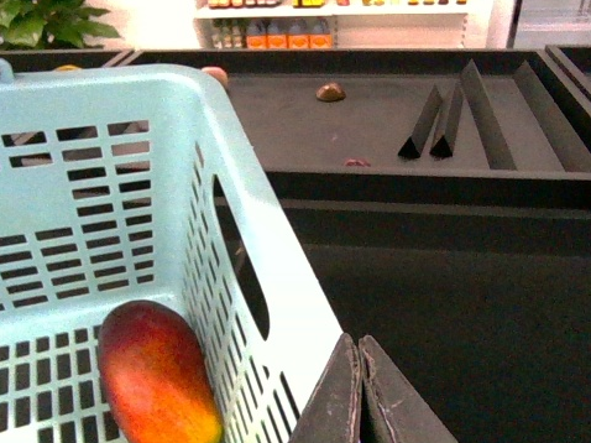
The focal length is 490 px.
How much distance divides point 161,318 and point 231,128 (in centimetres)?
14.1

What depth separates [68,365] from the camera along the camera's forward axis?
37.0 cm

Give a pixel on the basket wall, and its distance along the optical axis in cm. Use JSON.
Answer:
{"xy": [229, 275], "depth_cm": 27.9}

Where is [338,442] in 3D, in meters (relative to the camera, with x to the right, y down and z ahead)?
(0.006, 0.031, 0.067)

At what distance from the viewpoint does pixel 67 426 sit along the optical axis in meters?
0.335

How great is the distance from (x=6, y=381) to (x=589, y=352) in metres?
0.614

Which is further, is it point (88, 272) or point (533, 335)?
point (533, 335)

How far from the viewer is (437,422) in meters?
0.072

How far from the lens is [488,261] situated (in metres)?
0.732

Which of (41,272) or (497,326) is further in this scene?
(497,326)

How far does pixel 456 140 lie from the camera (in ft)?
3.507

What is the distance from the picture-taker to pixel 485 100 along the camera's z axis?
116.0 cm

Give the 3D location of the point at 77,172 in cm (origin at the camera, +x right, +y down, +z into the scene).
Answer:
(-15.0, -3.3, 34.5)

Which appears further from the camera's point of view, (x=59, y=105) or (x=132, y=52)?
(x=132, y=52)

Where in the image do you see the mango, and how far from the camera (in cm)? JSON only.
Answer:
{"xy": [158, 379], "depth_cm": 30.6}

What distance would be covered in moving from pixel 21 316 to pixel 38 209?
0.102 m

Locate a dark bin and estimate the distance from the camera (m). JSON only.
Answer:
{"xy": [513, 324], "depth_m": 0.627}

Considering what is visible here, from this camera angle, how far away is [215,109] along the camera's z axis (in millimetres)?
297

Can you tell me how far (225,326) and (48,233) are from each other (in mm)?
163

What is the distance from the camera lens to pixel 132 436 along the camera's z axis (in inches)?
11.77
